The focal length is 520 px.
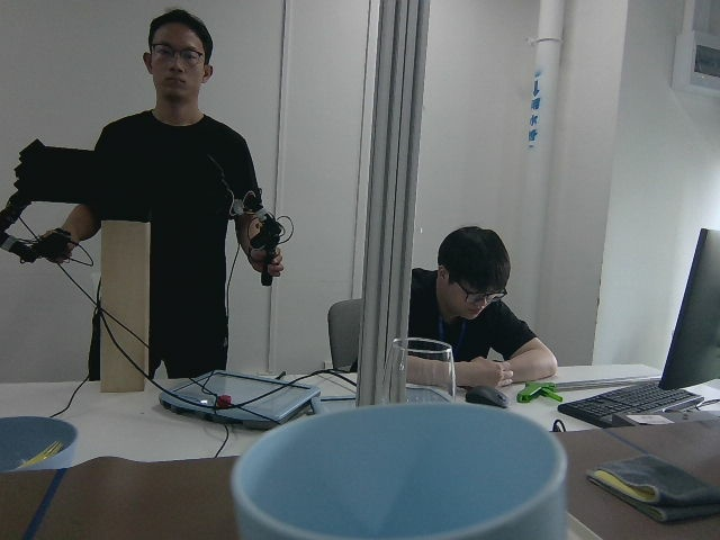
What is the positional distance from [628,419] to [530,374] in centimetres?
41.0

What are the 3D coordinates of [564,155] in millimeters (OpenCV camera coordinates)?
(976, -562, 2508)

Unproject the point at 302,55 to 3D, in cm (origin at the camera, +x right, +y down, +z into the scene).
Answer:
(-27.8, -103.5, 249.1)

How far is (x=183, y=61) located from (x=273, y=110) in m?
0.951

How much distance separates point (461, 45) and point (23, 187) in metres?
2.292

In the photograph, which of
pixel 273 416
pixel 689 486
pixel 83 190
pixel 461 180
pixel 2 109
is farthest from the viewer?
pixel 461 180

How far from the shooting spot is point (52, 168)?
1.108 m

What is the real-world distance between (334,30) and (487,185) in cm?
112.7

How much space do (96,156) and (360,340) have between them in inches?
30.84

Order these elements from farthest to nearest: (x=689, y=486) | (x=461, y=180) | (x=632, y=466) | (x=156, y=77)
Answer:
(x=461, y=180) → (x=156, y=77) → (x=632, y=466) → (x=689, y=486)

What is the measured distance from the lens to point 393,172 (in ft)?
2.259

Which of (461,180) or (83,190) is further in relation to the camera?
(461,180)

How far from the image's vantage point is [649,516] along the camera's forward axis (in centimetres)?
59.7

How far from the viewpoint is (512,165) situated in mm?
2905

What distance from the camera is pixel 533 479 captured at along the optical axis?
0.167m

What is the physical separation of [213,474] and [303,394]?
1.758ft

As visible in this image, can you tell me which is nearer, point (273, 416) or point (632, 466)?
point (632, 466)

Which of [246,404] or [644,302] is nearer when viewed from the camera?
[246,404]

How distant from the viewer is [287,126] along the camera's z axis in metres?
2.510

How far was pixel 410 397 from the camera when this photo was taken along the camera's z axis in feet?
1.689

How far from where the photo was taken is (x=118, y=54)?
7.446 ft

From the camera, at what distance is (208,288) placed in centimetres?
161.6

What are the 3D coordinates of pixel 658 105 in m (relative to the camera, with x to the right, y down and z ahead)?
(1.324, -0.746, 2.317)
